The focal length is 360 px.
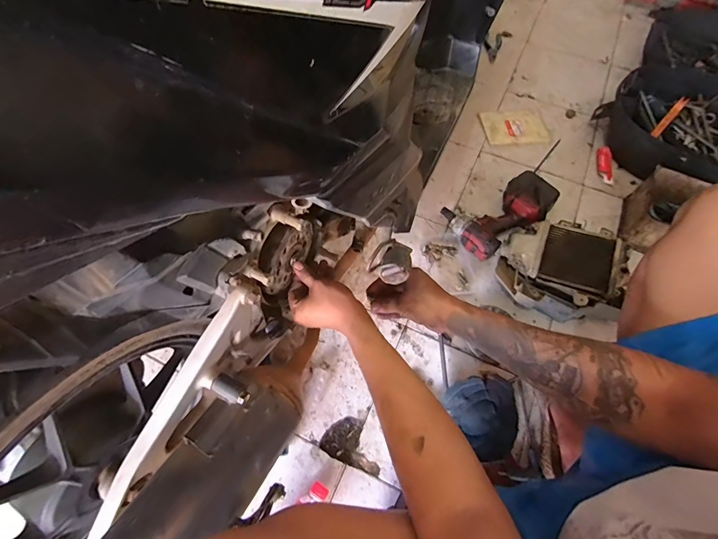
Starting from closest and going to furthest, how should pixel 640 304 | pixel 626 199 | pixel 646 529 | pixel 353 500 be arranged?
pixel 646 529 < pixel 640 304 < pixel 353 500 < pixel 626 199

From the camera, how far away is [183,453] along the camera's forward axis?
431 mm

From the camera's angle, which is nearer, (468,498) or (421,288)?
(468,498)

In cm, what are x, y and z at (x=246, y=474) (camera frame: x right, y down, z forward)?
(-13.3, 24.1, 42.2)

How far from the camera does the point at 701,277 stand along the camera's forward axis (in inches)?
16.53

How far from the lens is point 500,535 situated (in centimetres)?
32.0

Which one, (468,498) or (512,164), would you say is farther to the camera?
(512,164)

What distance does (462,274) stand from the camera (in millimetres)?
866

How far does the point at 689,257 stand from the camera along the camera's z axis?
0.427 metres

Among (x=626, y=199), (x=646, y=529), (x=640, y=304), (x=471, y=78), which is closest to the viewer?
(x=646, y=529)

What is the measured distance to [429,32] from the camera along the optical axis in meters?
0.799

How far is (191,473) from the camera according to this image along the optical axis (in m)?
0.414

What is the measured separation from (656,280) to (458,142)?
0.772 meters

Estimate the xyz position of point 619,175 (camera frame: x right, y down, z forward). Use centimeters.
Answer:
(76.6, -27.6, 105.2)

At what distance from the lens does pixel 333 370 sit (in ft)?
2.524

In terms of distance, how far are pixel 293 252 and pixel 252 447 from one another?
258mm

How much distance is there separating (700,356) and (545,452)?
378mm

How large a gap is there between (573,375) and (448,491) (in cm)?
18.5

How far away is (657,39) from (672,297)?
128.9 centimetres

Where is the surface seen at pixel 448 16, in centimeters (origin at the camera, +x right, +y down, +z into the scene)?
(19.3, -54.8, 77.4)

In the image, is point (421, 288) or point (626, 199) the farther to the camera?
point (626, 199)

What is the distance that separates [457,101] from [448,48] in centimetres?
16.8

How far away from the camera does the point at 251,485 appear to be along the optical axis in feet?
1.378
